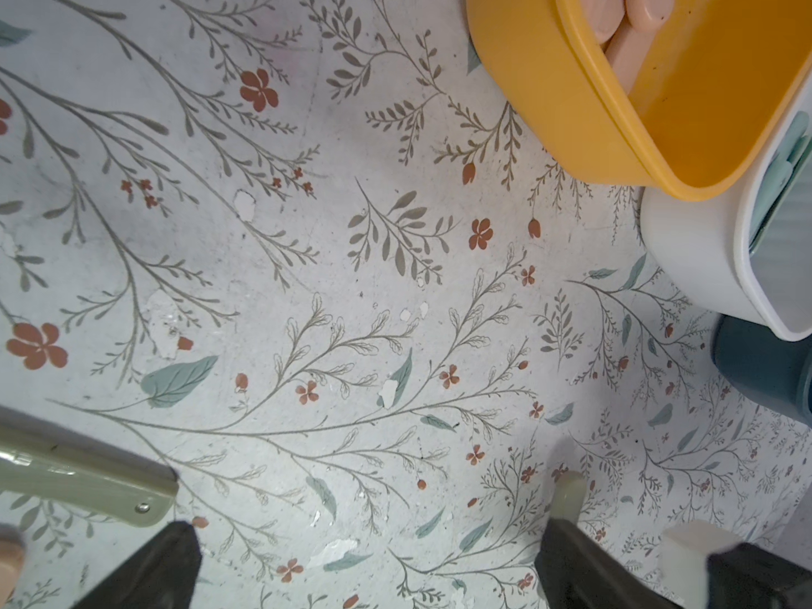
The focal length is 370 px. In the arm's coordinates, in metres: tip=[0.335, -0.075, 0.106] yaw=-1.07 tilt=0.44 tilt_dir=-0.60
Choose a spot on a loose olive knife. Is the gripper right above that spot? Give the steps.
Loose olive knife: at (15, 456)
Where the gripper would land: (300, 383)
Error right in the image ≈ -0.109 m
Error up in the image ≈ -0.005 m
Image right, in the arm's axes = (cos(yaw), sin(yaw)) = (cos(-1.07), sin(-1.07)) = (0.480, -0.877)
Image up, in the arm's axes = (-sin(yaw), cos(yaw)) = (0.877, 0.480)
Move = error right × image right + error up × image up = -0.109 × (0.480, -0.877) + (-0.005) × (0.877, 0.480) = (-0.057, 0.093) m
Target = tip + move = (0.335, -0.075) + (-0.057, 0.093) = (0.278, 0.018) m
Length of the move = √((-0.057)² + 0.093²) = 0.109 m
Lined up (within 0.02 m)? 0.109 ≥ 0.02, so no
